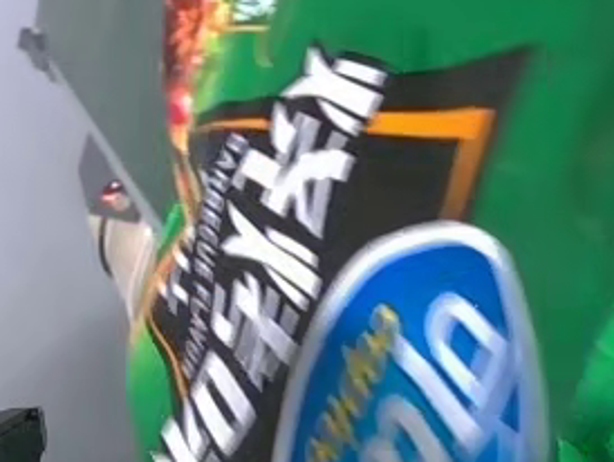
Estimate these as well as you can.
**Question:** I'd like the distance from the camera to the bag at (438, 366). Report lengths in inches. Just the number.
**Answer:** 3.5

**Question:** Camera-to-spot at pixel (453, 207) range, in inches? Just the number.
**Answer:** 3.7

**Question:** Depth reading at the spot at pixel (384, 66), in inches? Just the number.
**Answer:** 4.5

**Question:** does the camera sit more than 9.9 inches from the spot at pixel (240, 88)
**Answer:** No

